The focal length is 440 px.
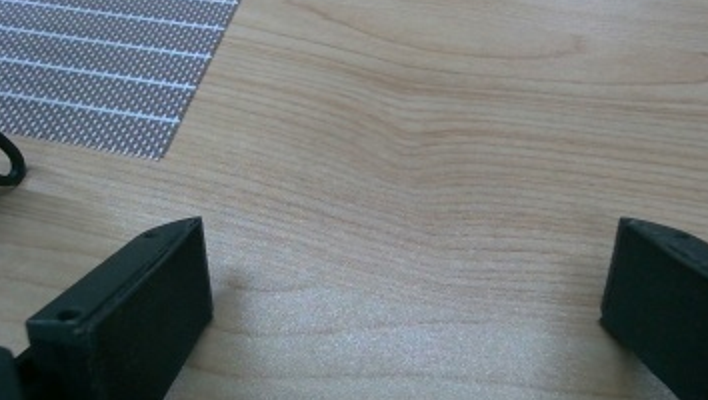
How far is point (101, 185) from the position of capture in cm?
11.9

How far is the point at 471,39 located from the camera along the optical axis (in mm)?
138

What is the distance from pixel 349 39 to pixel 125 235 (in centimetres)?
8.7

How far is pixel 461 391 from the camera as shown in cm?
9.2

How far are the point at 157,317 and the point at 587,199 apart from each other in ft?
0.338

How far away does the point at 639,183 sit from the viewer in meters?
0.113

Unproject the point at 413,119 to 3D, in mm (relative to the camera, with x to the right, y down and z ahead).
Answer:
(17, -23, 125)

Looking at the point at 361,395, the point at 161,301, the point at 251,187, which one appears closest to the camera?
the point at 161,301

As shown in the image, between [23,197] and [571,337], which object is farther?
[23,197]

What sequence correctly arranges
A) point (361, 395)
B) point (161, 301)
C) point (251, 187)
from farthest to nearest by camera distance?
point (251, 187) > point (361, 395) > point (161, 301)

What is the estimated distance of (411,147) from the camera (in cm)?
12.0

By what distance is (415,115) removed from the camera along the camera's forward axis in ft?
0.411

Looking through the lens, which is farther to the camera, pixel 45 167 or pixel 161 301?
pixel 45 167

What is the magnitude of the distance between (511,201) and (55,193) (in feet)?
0.397

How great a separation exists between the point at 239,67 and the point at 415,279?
0.084m

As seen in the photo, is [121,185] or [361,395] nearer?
[361,395]

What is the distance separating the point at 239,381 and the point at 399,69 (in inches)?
3.81

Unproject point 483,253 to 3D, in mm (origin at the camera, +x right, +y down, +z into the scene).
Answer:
(32, 13, 106)

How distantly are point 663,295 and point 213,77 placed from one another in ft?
0.413

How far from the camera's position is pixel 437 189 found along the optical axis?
114mm

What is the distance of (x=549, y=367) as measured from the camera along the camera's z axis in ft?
0.305

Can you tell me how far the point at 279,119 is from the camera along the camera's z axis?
4.98 inches

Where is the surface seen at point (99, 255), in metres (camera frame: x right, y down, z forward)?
(-0.063, 0.014, 0.110)
